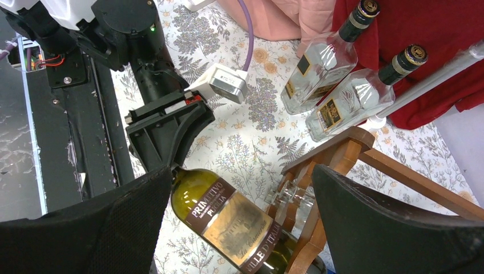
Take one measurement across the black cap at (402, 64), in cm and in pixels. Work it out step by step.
Physical span ≈ 2.8 cm
Endpoints: (395, 55), (409, 73)
Apparent span = sqrt((409 - 395)^2 + (73 - 55)^2) = 23 px
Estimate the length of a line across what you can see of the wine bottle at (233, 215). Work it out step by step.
Physical span ≈ 6.6 cm
Endpoints: (210, 244), (247, 199)
Apparent span = sqrt((247 - 210)^2 + (244 - 199)^2) = 58 px
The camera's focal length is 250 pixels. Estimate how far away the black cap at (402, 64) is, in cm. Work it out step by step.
Distance from the camera = focal length * physical span / apparent span = 250 * 2.8 / 23 = 30.4 cm
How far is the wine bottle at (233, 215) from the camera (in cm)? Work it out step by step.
Distance from the camera = focal length * physical span / apparent span = 250 * 6.6 / 58 = 28.4 cm
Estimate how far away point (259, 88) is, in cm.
56.7
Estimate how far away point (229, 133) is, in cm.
52.7
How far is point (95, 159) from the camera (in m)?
0.475
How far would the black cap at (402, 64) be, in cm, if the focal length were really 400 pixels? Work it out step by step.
Distance from the camera = focal length * physical span / apparent span = 400 * 2.8 / 23 = 48.7 cm
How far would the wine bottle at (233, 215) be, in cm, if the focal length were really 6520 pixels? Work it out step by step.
Distance from the camera = focal length * physical span / apparent span = 6520 * 6.6 / 58 = 741.9 cm
